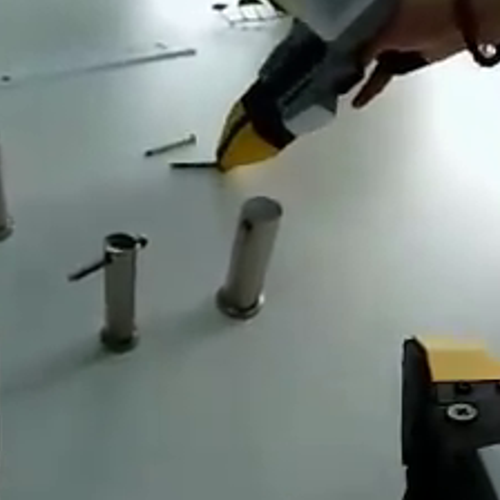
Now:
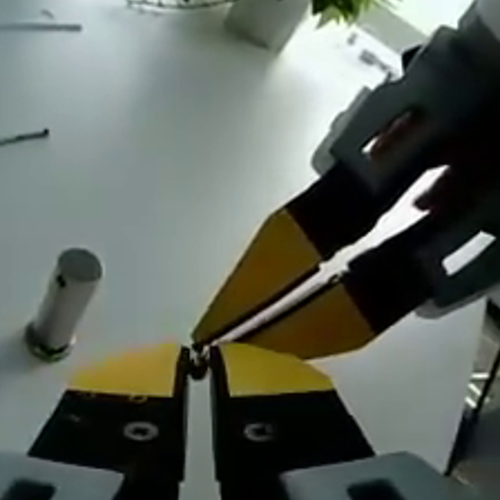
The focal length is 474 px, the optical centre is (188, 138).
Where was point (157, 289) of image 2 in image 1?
[328, 245]
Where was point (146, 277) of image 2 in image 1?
[316, 237]
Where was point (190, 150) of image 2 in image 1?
[326, 130]
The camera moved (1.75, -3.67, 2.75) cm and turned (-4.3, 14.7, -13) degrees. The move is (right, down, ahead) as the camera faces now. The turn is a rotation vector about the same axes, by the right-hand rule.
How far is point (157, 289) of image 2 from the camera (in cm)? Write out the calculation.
Match in image 1: (328, 245)
Lens distortion: too large to triangulate
Depth by eye ≈ 28.4 cm
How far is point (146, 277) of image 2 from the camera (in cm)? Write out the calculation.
Match in image 1: (316, 237)
Lens distortion: too large to triangulate
Depth by eye ≈ 28.8 cm
